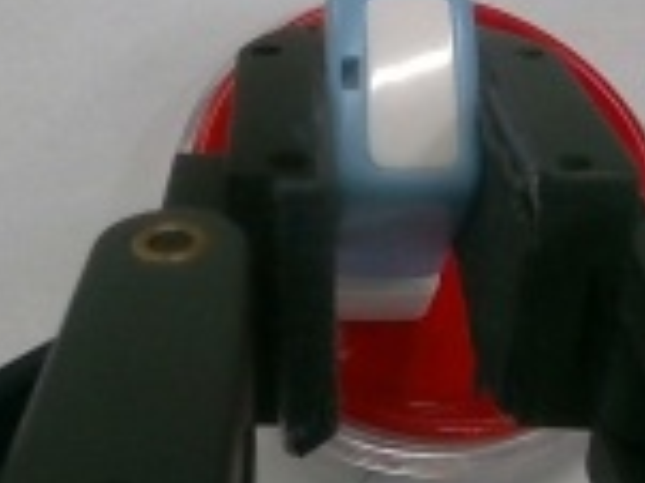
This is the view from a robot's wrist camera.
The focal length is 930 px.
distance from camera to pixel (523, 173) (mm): 87
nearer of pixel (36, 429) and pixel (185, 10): pixel (36, 429)
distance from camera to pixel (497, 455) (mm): 141
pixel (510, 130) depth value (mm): 91
